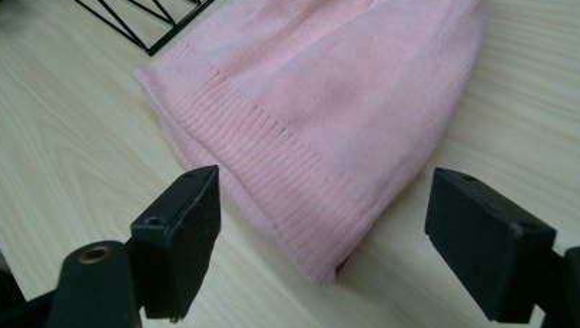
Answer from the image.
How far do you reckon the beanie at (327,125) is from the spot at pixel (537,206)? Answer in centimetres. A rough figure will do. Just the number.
11
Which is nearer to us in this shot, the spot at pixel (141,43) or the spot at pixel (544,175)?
spot at pixel (544,175)
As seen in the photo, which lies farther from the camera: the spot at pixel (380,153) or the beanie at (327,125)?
beanie at (327,125)
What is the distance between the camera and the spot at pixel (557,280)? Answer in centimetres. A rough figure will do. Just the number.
6
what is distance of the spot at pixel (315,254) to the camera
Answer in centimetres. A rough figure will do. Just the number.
14
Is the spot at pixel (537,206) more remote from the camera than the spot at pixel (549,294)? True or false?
true
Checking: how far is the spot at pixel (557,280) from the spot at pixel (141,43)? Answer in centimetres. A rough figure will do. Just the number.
30
